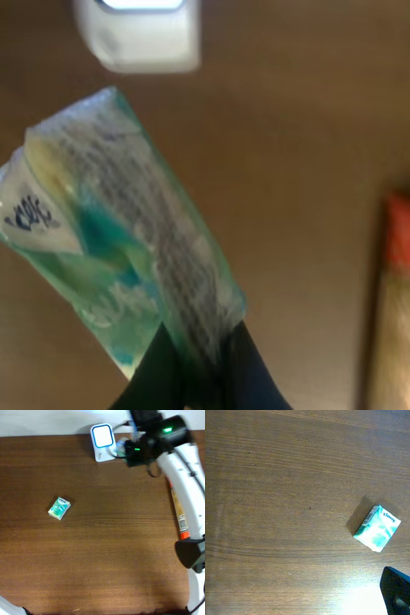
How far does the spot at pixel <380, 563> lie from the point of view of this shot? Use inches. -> 15.3
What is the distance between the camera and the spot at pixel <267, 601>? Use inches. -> 13.1
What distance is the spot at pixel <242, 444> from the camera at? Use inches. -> 12.9
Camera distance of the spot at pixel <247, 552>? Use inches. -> 12.9
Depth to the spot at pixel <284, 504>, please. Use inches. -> 13.6
